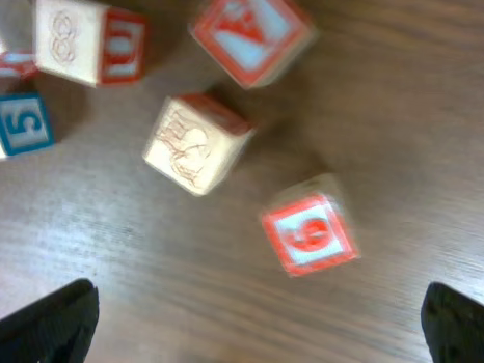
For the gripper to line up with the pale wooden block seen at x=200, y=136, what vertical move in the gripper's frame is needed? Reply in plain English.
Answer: The gripper's vertical error to the pale wooden block seen at x=200, y=136, expressed in its own frame, is 3.0 cm up.
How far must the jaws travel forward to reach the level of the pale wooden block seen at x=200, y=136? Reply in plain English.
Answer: Moving straight along its axis, the tool tip reaches the level of the pale wooden block seen at x=200, y=136 after 5.6 cm.
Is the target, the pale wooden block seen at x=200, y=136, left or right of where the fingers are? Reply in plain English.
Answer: The lateral correction needed for the pale wooden block seen at x=200, y=136 is to the left.
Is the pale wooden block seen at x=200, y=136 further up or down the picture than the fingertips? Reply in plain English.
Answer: The pale wooden block seen at x=200, y=136 is further up in the picture.
